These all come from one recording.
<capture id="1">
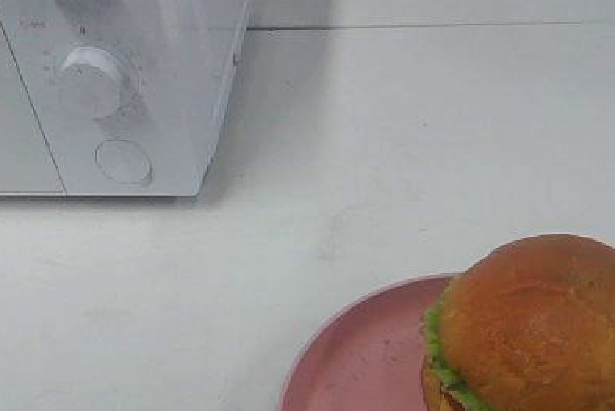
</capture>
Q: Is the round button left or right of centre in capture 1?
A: left
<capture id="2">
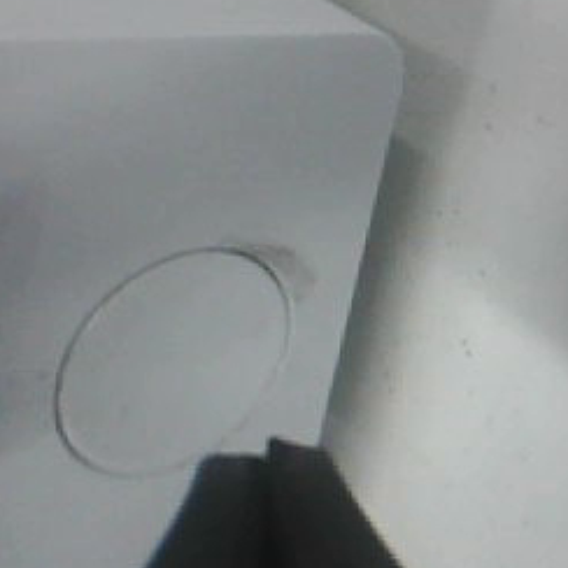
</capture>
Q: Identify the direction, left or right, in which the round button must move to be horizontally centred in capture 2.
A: right
